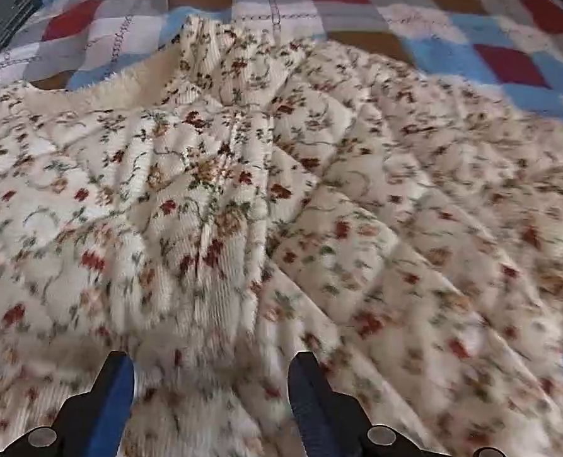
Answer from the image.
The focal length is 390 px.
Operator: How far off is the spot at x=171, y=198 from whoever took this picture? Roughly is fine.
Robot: ~133 mm
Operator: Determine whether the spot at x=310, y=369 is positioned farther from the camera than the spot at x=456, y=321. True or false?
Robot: false
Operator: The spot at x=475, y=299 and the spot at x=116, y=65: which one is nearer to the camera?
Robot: the spot at x=475, y=299
